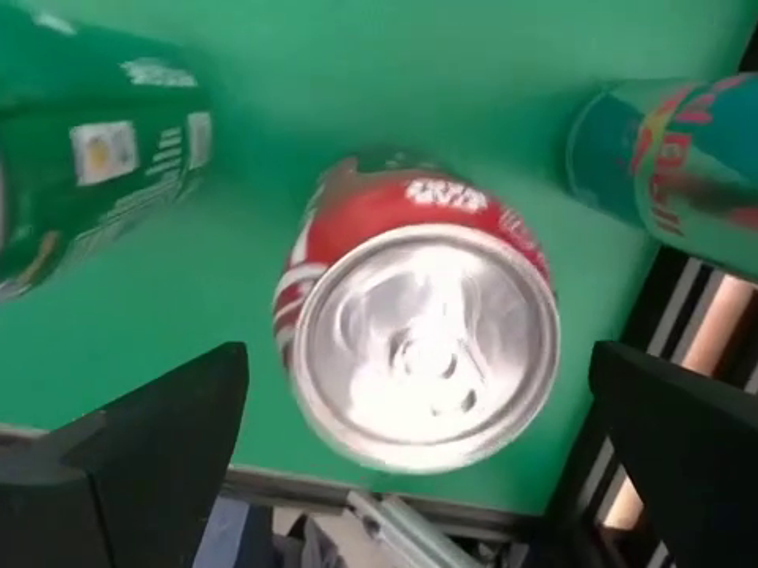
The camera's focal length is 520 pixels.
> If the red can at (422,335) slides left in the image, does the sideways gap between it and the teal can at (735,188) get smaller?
No
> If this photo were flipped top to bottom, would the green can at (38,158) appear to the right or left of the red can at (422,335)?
Left
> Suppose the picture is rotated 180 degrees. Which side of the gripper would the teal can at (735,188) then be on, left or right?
Left
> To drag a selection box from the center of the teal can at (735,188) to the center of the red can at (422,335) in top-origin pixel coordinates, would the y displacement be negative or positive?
Positive
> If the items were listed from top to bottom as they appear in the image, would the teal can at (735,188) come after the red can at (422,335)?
No
